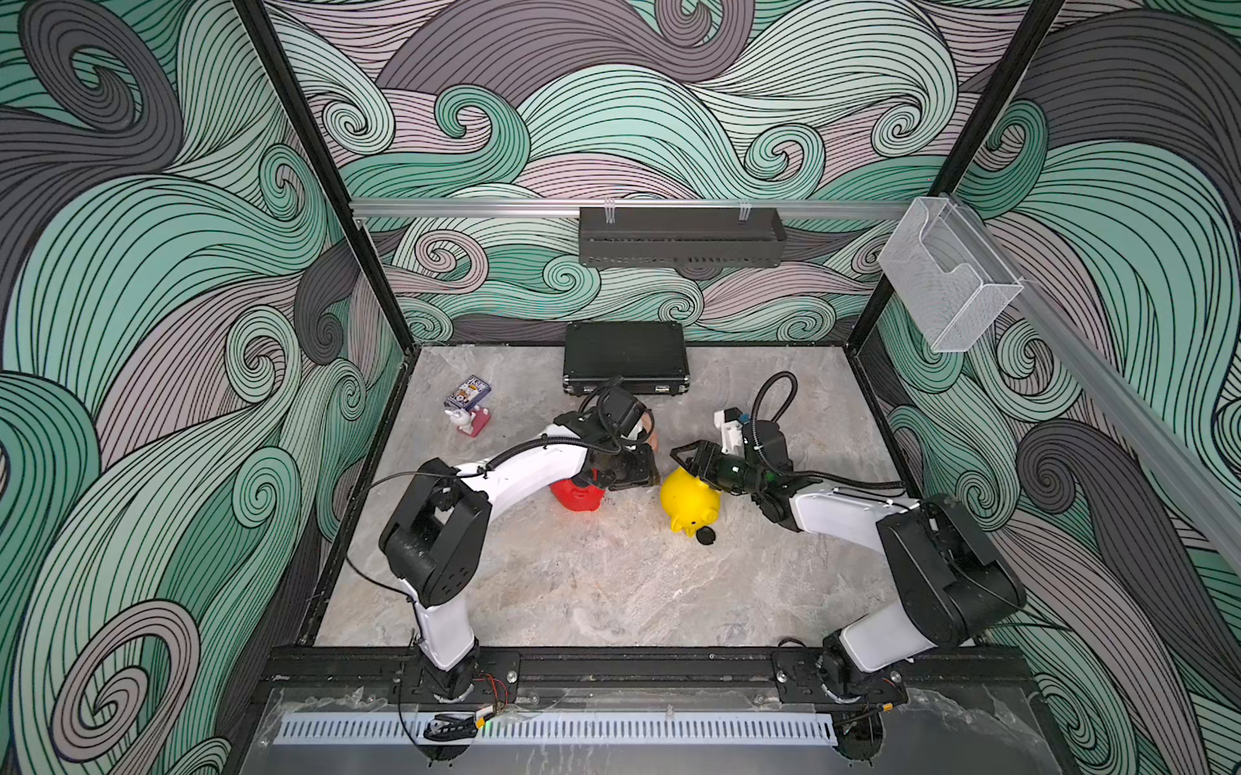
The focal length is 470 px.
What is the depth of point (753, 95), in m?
0.826
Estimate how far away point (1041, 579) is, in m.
0.745
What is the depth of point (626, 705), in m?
0.729
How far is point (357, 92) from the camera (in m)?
0.822
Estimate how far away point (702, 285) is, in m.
1.158
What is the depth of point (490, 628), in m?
0.803
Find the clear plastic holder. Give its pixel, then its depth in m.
(944, 274), 0.813 m
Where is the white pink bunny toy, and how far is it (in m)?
(470, 422), 1.028 m
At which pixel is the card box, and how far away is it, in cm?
(467, 394), 110.8 cm
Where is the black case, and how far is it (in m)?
(651, 356), 1.149 m
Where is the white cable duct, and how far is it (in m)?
(392, 729), 0.709 m
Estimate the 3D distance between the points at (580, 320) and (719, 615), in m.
0.734
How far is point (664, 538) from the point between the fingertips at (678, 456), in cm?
15.9
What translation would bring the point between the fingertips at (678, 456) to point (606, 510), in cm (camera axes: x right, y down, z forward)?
-13.9, 11.4, 3.1
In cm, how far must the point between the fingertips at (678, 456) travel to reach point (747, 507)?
18.4
